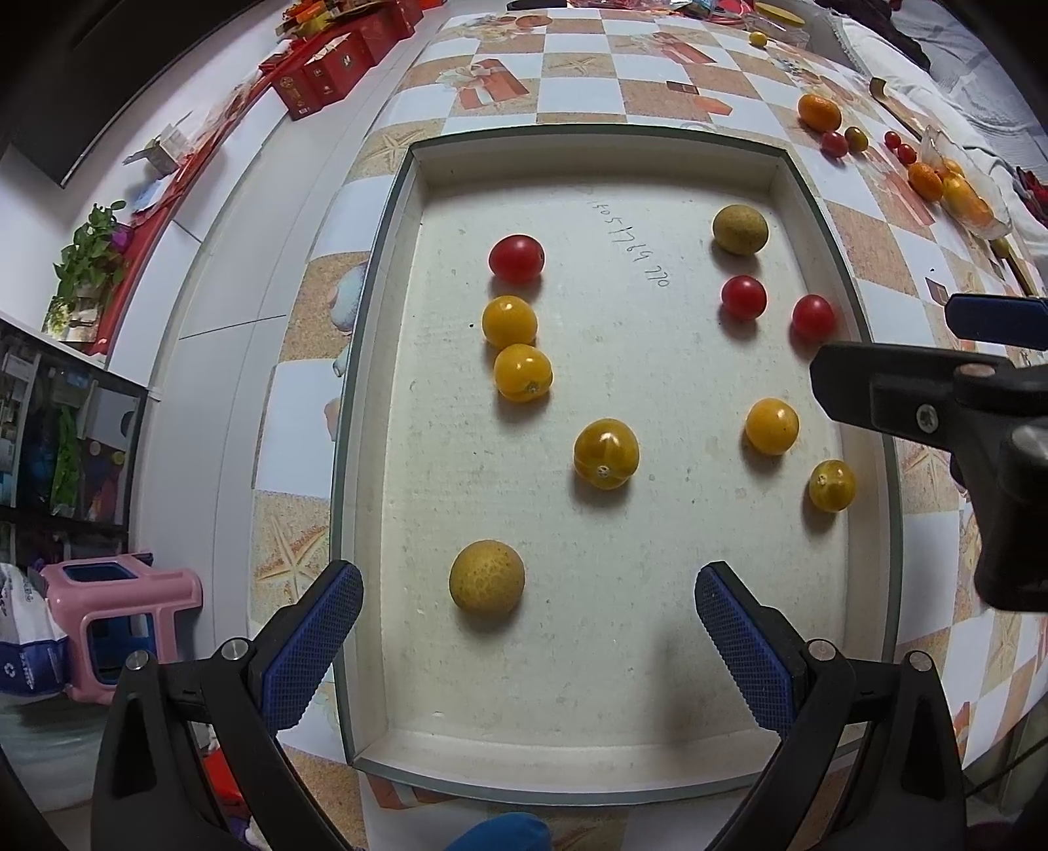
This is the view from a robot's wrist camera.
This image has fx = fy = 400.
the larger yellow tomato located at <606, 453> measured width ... 23 millimetres
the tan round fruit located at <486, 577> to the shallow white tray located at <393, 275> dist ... 136 millimetres
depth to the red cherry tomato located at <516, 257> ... 155 millimetres
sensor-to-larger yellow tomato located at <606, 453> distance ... 132 millimetres
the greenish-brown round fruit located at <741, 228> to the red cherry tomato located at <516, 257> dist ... 104 millimetres
